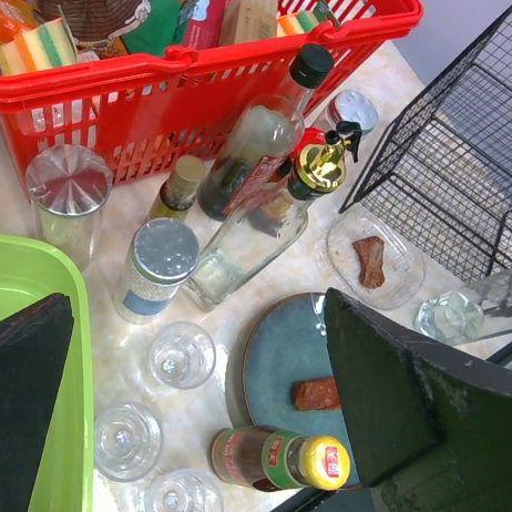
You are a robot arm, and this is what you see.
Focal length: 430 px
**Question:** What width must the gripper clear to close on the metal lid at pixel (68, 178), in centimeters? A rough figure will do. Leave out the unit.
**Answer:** 7

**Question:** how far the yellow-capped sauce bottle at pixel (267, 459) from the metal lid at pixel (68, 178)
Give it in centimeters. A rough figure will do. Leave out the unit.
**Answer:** 27

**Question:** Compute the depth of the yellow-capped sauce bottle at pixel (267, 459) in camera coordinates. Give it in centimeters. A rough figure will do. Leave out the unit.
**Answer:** 33

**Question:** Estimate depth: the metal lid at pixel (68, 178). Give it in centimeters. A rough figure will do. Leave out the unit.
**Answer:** 35

